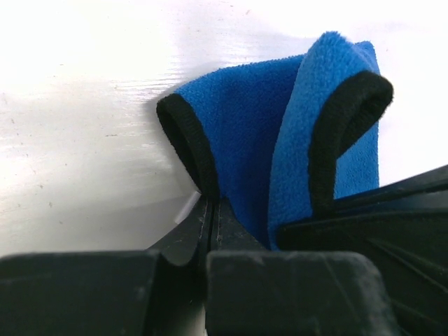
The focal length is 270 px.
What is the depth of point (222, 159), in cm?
13.1
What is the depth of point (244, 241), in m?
0.09
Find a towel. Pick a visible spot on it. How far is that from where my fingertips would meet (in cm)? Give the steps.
Where the fingertips would meet: at (215, 201), depth ~ 14.9 cm
Towel: at (325, 152), depth ~ 9.2 cm
Forward = object depth - fingertip depth = 9.2 - 14.9 = -5.7 cm
Right of the fingertips ~ 4.0 cm
Down from the fingertips ~ -2.3 cm
Distance = sqrt(forward**2 + right**2 + down**2) = sqrt((-5.7)**2 + 4.0**2 + (-2.3)**2) = 7.3 cm
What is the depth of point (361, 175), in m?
0.17
